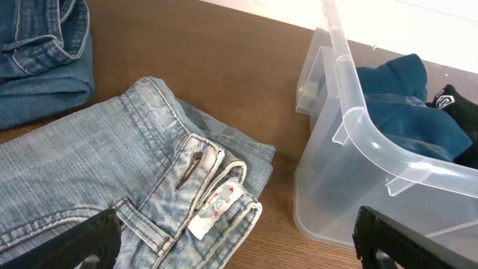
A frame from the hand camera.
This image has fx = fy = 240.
Tapping the light denim located at (105, 160) on its right edge sends it which way, toward the centre or away from the centre of the image?
=> away from the centre
Does the jeans located at (47, 85) come before or after the image centre in a left-to-right scan?
=> before
If horizontal pixel positions are counted from the image's left edge, is the light denim located at (105, 160)'s value smaller or larger than the gripper's?
=> smaller
